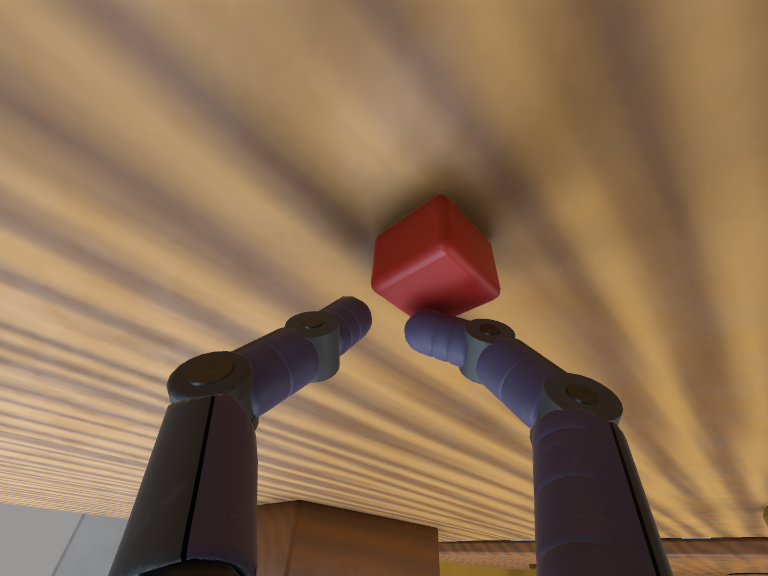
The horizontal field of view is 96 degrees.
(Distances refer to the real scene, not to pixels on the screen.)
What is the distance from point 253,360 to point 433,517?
33.48 inches

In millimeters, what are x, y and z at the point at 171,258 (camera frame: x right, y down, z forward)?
(-99, -14, 162)

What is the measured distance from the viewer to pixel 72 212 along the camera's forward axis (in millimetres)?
143

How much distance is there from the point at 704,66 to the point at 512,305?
0.109m

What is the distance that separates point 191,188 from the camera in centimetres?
13.1

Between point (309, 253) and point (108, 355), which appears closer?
point (309, 253)

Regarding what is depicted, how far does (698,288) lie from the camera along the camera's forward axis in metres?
0.159

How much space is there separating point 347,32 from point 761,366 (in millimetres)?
287

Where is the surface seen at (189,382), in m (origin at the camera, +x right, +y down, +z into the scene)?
(-0.046, 0.022, 0.082)

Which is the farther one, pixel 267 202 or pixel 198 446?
pixel 267 202

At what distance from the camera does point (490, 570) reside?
220.7 centimetres

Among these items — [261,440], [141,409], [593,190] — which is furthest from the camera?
[261,440]

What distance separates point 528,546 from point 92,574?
3.550m

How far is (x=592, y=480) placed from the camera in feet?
0.207

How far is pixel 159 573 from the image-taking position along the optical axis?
0.048 m

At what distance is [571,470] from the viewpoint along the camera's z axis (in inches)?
2.61

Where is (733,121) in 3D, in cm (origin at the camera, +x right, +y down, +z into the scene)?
(10.3, -4.9, 10.3)

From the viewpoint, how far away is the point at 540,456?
0.075m

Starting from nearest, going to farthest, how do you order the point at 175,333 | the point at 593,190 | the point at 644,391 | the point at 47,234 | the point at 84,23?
1. the point at 84,23
2. the point at 593,190
3. the point at 47,234
4. the point at 175,333
5. the point at 644,391

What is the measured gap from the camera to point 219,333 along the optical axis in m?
0.212

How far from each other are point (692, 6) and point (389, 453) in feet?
1.341

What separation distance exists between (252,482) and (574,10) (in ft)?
0.423

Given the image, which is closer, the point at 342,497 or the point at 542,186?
the point at 542,186
